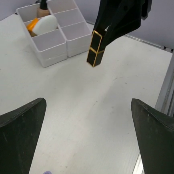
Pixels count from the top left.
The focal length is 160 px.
(1) After a 0.2 m push forward along its pointing axis, is the end effector still shy of the orange-tipped tube located at [31, 26]? Answer yes or no.
Solution: yes
(2) distance gripper fingertips→the beige sponge located at [45, 23]?
Solution: roughly 0.407 m
(3) Quick one: depth of the white tray located at [54, 51]?
Solution: roughly 0.488 m
(4) how much do we shift the wrist sideways to center the fingers on the white tray located at [54, 51]
Solution: left: 0.118 m
(5) Should the end effector go left or right so it's aligned with the orange-tipped tube located at [31, 26]?
Solution: left
